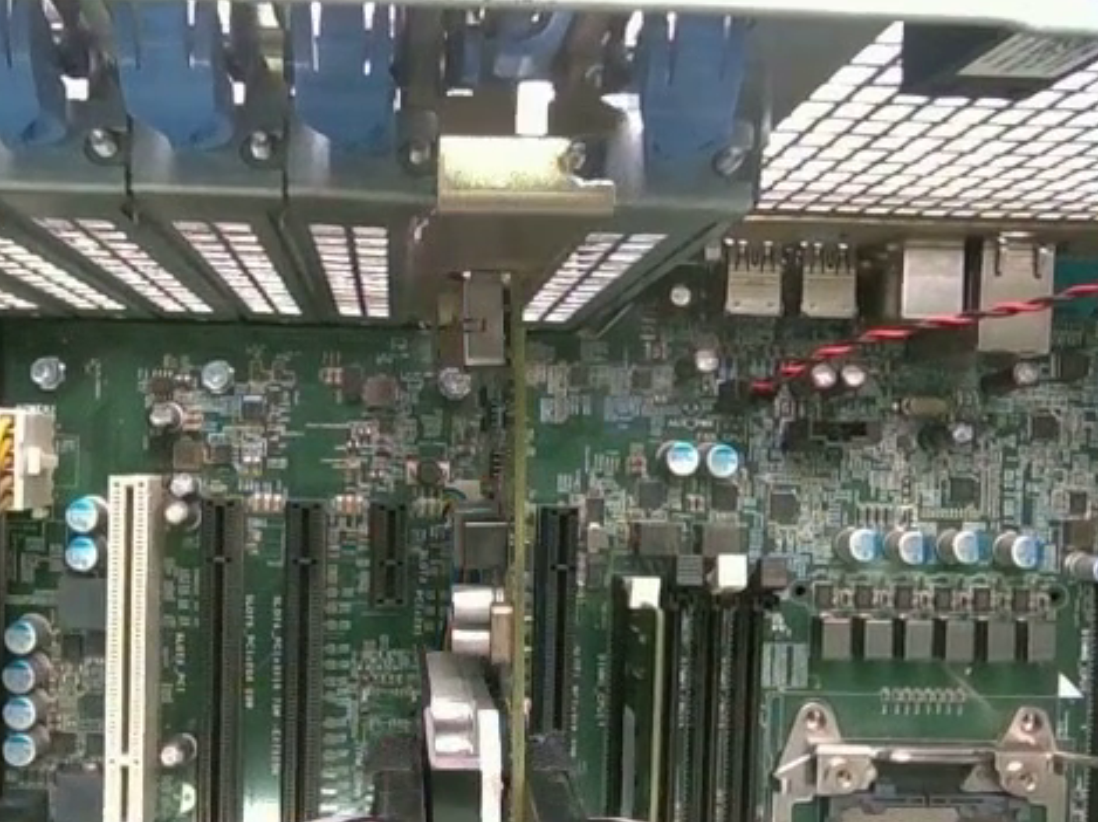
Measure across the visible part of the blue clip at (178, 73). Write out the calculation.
True size ≈ 1.2 cm
Edge pixels: (120, 82), (224, 66)
Size in the image = √((224 − 120)² + (82 − 66)²) = 105 px
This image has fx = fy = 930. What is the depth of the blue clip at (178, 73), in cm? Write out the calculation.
Depth = focal length × true size ÷ size in the image = 930 × 1.2 ÷ 105 = 10.6 cm
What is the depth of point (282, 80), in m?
0.12
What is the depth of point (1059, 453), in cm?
23.2
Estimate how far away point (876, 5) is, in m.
0.08
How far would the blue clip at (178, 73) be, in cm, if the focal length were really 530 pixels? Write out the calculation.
Depth = focal length × true size ÷ size in the image = 530 × 1.2 ÷ 105 = 6.1 cm
